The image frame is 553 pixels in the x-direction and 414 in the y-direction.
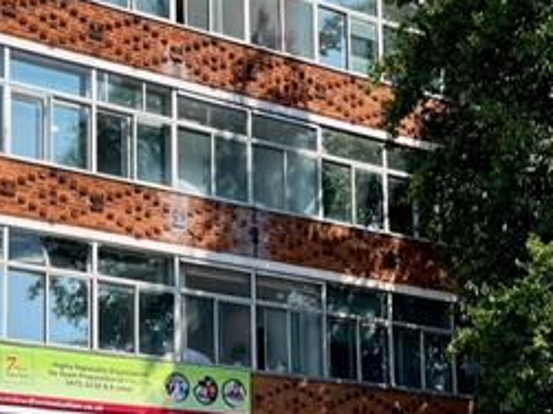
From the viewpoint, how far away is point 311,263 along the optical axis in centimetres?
2859

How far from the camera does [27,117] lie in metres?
26.0

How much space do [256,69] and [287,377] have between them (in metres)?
5.03

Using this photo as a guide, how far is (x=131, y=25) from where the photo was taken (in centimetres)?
2733

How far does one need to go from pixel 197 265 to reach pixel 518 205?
19.0 feet

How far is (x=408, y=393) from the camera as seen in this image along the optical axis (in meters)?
29.5

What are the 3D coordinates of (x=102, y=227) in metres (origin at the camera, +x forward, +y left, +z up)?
(26.27, 2.52, -0.31)

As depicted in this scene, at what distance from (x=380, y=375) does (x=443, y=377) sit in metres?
1.44

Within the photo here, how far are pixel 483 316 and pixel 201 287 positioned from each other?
605 cm

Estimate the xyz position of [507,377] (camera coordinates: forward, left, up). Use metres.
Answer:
(22.45, -2.96, -2.20)

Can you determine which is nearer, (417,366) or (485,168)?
(485,168)

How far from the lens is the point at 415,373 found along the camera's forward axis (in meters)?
29.8

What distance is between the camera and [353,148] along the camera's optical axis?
29.8m

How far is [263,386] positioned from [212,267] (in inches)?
78.9

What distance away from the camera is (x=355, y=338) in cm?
2905

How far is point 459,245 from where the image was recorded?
25.4m

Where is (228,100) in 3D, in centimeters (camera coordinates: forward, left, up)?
(2821, 75, 169)

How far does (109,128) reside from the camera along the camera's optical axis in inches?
1056

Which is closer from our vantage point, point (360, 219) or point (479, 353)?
point (479, 353)

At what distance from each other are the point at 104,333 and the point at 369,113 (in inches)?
265

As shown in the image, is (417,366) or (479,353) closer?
(479,353)
